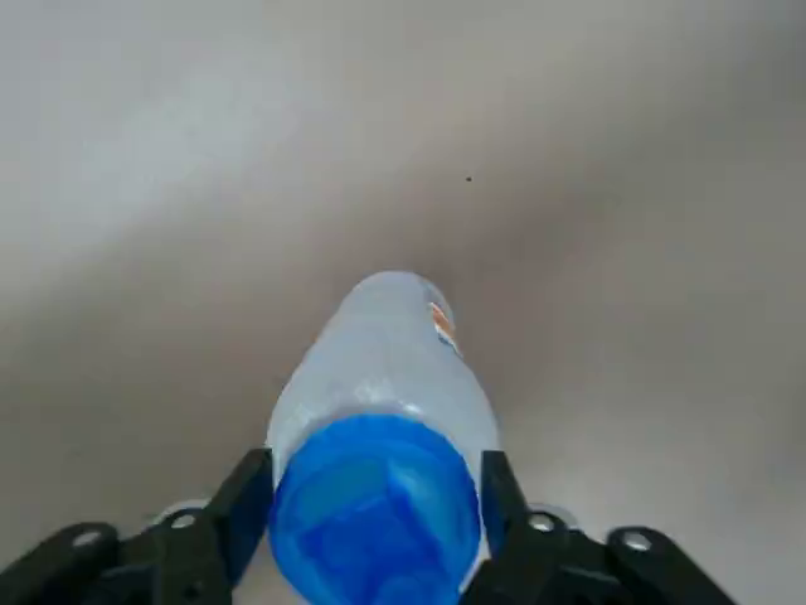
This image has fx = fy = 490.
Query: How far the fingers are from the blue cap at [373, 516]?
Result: Distance is 37 millimetres.
